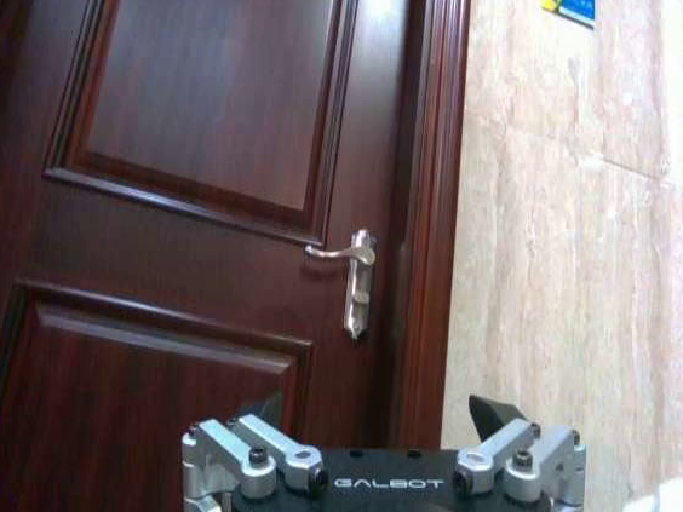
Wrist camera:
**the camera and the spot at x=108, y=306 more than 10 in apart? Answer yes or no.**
yes

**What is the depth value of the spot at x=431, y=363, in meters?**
0.565

